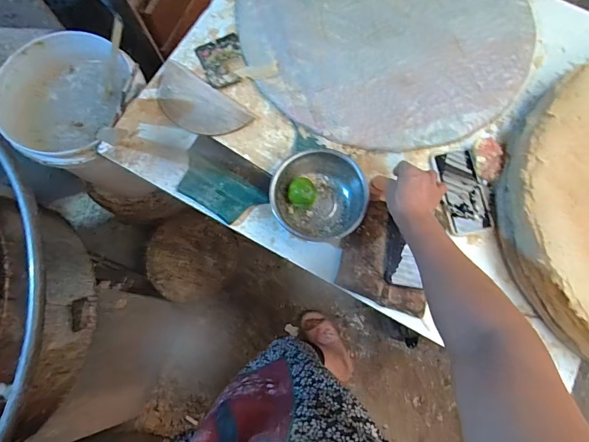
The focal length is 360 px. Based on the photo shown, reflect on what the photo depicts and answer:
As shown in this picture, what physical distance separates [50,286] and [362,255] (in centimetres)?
56.1

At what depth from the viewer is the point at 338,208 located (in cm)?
67.9

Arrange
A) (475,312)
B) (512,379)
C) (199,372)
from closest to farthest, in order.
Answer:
(512,379) → (475,312) → (199,372)

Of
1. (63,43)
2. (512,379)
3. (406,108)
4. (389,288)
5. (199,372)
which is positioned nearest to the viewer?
(512,379)

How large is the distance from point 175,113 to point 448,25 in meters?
0.593

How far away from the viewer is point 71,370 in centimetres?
74.6

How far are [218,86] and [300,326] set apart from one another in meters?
0.845

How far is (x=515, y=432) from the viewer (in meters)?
0.284

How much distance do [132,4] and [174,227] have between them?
2.158 ft

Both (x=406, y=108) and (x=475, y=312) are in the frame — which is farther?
(x=406, y=108)

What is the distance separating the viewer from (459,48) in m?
0.738

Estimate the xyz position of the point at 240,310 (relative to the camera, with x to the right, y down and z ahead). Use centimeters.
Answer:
(-19.2, 32.4, 131.0)

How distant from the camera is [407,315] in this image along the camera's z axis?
23.84 inches

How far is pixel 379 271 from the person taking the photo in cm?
63.3

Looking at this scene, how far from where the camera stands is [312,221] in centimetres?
66.5

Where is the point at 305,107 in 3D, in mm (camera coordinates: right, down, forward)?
(22, -222, 713)

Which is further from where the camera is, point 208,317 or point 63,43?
point 208,317

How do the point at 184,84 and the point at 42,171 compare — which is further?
the point at 42,171

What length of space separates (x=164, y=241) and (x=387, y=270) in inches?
29.38

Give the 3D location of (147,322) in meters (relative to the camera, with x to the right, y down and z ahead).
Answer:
(-0.431, 0.297, 1.079)

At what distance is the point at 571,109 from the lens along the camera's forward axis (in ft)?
2.037

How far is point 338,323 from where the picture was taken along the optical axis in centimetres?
127.2

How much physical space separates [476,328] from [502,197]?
406 millimetres
